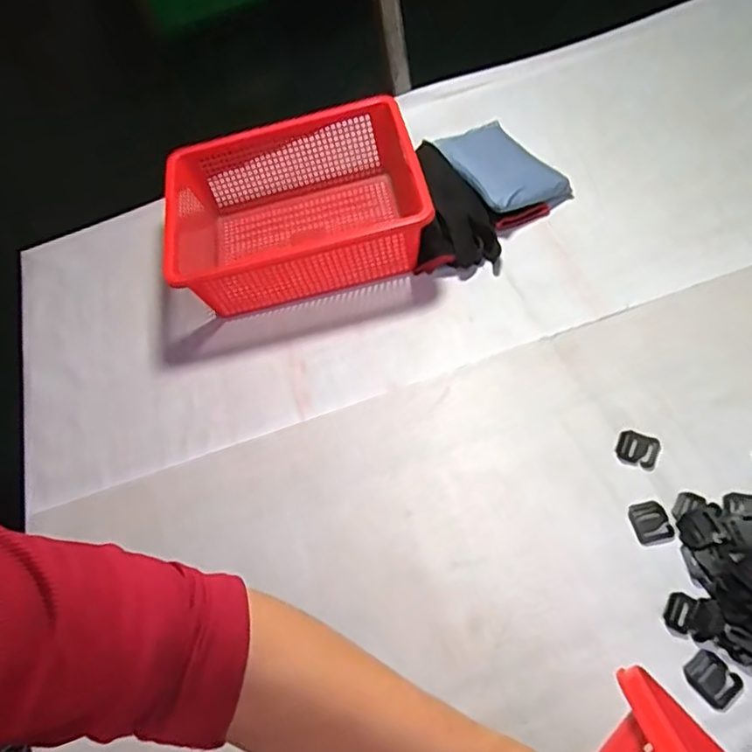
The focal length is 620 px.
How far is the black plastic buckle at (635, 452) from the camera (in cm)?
57.0
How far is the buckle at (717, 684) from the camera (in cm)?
46.5
